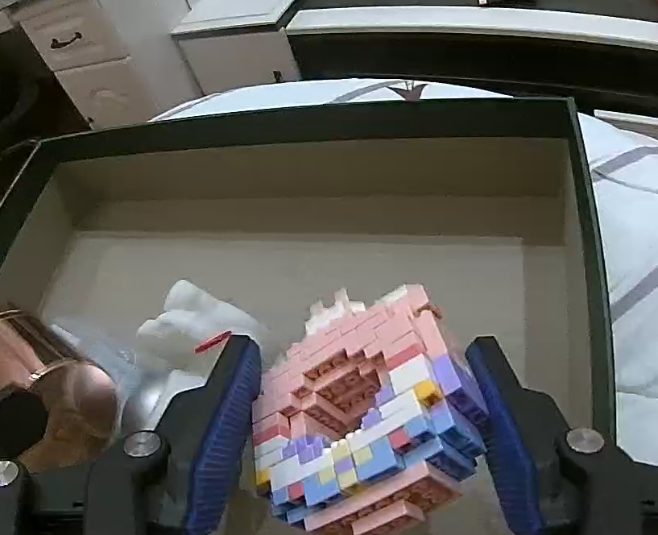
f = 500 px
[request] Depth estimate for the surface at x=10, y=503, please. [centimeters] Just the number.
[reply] 6.3
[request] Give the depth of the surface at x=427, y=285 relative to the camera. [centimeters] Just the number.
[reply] 20.2
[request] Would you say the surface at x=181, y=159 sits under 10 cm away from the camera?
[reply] no
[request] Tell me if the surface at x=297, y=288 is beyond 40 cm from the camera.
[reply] no
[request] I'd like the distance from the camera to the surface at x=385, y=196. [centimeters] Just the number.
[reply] 22.3
